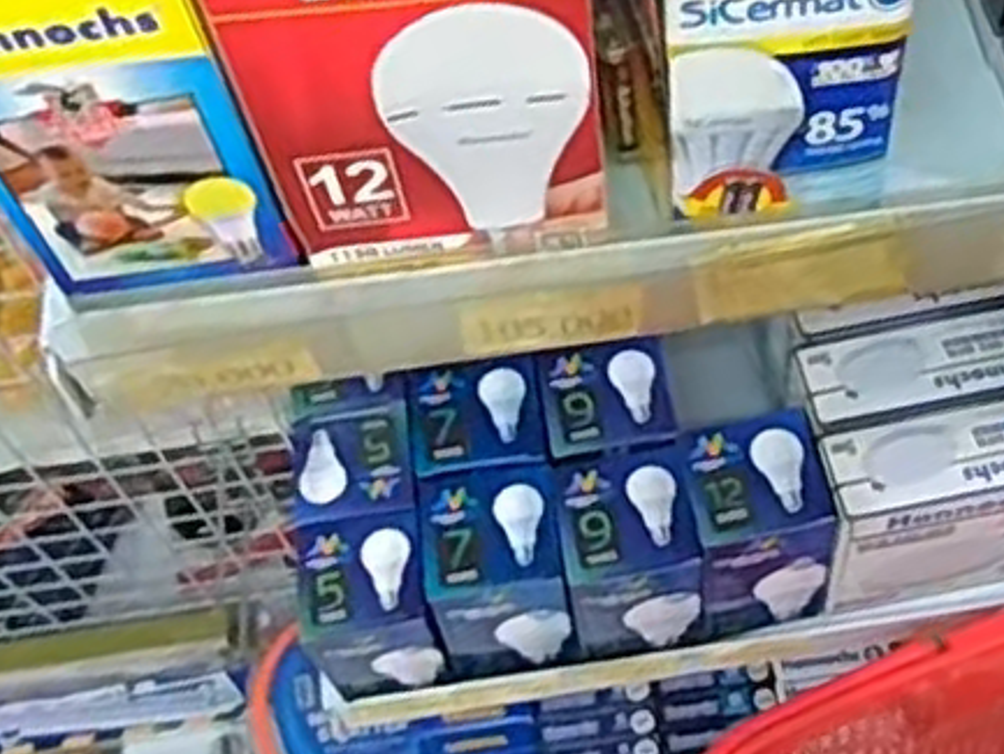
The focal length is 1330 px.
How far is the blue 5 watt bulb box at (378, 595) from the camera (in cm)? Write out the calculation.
Opposite edges: (350, 519), (380, 695)
True size ~ 8.5 cm
Size in pixels = sqrt((380 - 350)**2 + (695 - 519)**2) = 179 px
Depth = focal length * true size / size in pixels = 1330 * 8.5 / 179 = 63.2 cm
